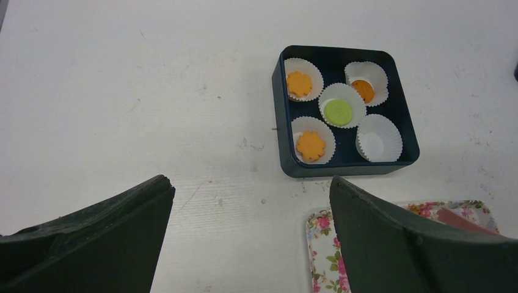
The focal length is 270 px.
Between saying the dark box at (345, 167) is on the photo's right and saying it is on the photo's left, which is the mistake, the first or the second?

the second

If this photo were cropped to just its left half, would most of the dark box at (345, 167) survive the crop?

no

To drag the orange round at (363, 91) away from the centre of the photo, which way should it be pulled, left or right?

right

